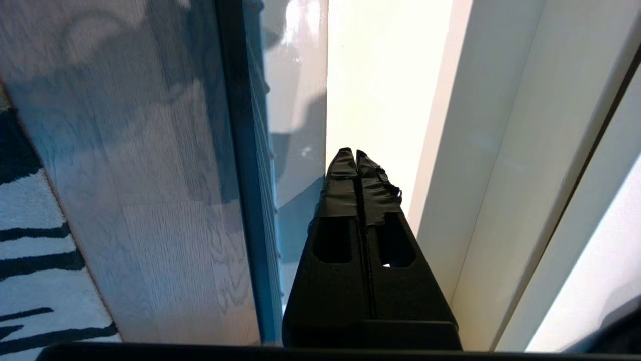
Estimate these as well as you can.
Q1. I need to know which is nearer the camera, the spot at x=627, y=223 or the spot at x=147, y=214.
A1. The spot at x=627, y=223

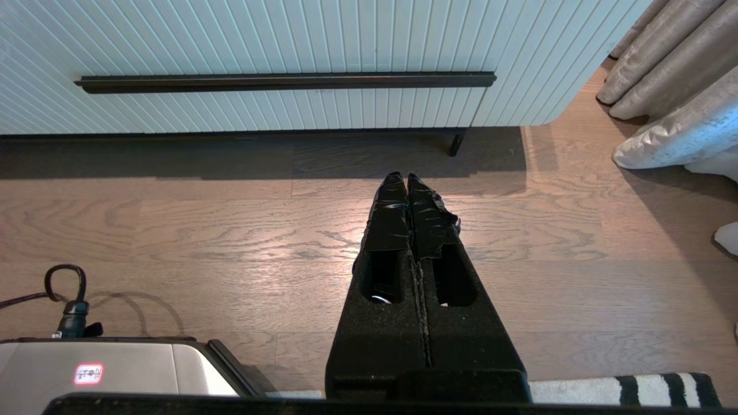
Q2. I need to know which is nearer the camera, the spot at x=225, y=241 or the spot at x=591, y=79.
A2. The spot at x=225, y=241

